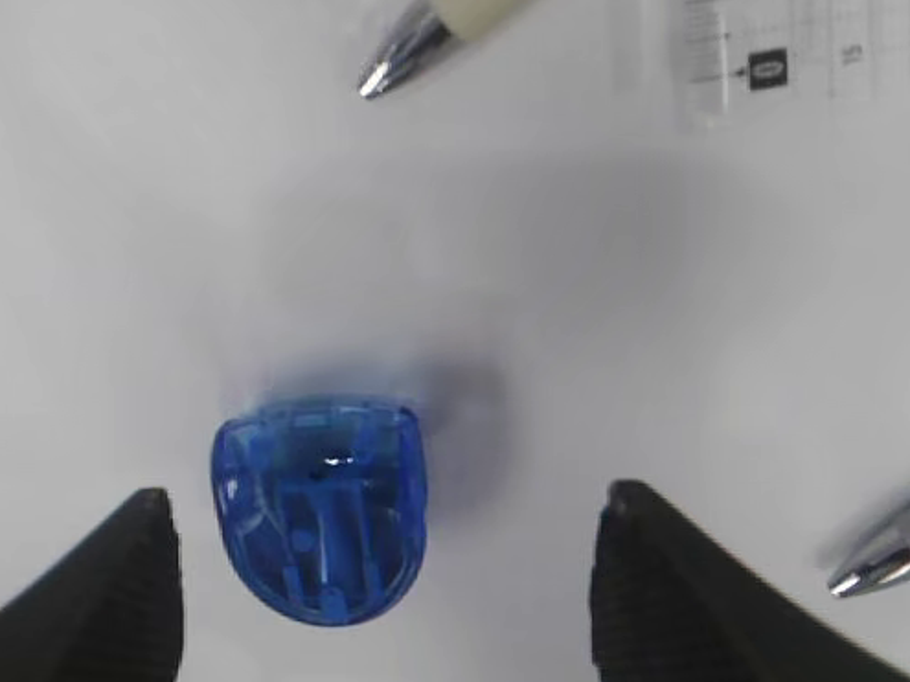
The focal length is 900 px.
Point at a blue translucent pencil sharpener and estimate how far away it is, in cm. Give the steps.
Position in the image: (320, 493)
Edges: (318, 397), (318, 624)
Span in the image = 624 − 397 = 227 px
Physical span ≈ 4.2 cm
Distance = focal length × physical span ÷ span in the image = 900 × 4.2 ÷ 227 = 16.7 cm
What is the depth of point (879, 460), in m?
0.165
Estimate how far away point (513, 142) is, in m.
0.146
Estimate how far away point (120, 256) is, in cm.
15.9
